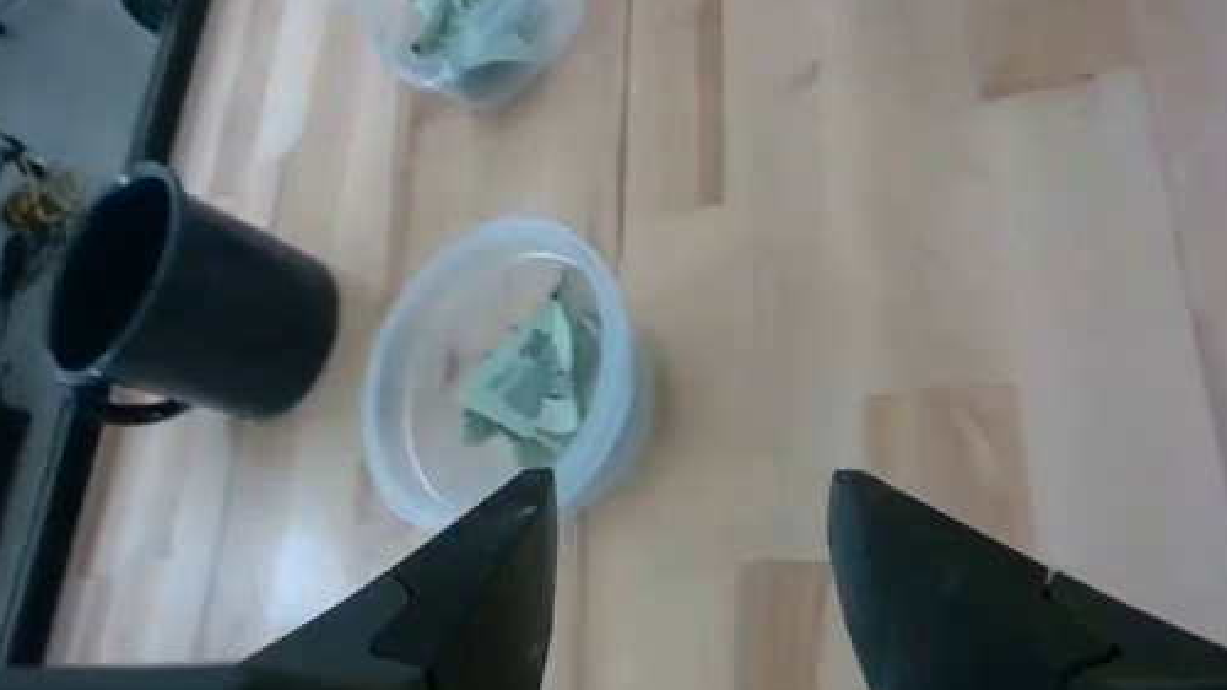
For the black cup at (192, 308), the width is 123 mm.
